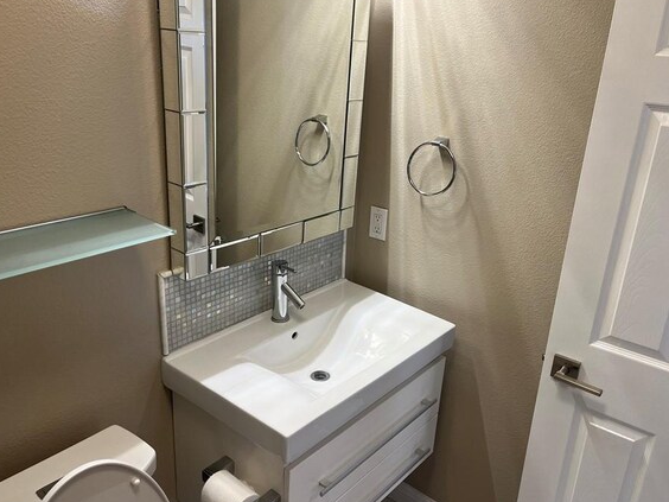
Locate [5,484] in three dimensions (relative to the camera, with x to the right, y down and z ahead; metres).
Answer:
(-0.69, 0.49, 1.26)

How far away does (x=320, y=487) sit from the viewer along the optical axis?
4.96 ft

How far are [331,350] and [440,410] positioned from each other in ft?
1.50

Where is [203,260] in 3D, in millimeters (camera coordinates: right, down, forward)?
(-338, 25, 1547)

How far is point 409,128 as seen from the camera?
71.4 inches

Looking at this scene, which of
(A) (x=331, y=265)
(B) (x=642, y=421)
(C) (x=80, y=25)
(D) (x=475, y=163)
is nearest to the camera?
(C) (x=80, y=25)

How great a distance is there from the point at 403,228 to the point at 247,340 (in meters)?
0.61

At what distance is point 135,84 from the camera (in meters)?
1.33

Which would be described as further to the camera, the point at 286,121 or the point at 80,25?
the point at 286,121

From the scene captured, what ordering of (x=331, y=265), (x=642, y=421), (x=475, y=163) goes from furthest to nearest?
(x=331, y=265) → (x=475, y=163) → (x=642, y=421)

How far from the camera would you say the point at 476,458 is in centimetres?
196

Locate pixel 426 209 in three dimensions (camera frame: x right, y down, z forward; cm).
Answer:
(29, -13, 185)

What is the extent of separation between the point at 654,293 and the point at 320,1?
1.14m

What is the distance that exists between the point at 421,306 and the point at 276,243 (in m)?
0.55

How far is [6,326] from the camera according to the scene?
125cm

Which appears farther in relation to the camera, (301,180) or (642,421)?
(301,180)

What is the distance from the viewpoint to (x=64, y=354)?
1.36 meters

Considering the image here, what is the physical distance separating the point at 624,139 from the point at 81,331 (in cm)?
130

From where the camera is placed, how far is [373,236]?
2.03 meters

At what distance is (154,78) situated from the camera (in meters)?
1.36

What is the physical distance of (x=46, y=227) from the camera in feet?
4.12

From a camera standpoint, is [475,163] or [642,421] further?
[475,163]

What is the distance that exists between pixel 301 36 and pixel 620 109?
2.78ft
